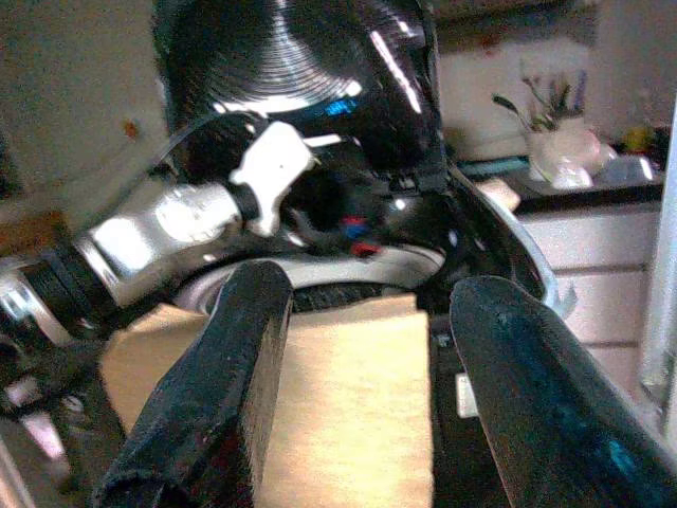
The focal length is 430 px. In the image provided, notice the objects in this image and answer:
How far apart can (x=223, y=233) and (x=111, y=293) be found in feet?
0.33

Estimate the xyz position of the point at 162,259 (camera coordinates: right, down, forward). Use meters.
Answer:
(-0.136, 0.010, 0.343)

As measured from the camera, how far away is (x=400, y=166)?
70.8cm

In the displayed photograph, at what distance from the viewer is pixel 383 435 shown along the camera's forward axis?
427 mm

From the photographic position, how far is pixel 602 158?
0.97 meters

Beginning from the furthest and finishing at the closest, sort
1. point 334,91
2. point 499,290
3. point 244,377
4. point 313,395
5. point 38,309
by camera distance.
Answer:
point 334,91, point 313,395, point 38,309, point 499,290, point 244,377

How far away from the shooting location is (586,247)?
90.9cm

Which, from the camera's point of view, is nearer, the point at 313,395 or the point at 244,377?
the point at 244,377

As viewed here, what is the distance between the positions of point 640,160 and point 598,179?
0.288 feet

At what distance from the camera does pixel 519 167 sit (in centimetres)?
118.6

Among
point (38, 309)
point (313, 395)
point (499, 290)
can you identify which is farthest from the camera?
point (313, 395)

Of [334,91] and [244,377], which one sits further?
[334,91]

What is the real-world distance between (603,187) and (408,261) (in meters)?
0.49

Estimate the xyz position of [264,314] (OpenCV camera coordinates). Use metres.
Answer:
(-0.013, 0.013, 0.080)

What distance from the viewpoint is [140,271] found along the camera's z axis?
33.3 cm

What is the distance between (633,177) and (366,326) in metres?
0.83

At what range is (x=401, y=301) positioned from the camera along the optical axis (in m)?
0.49

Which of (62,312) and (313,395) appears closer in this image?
(62,312)

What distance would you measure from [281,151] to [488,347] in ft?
1.02

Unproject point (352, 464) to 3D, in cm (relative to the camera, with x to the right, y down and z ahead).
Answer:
(2.1, 22.5, 44.1)

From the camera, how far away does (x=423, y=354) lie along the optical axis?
1.328 feet

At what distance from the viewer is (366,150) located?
27.70 inches

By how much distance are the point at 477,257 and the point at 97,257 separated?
38.5 cm
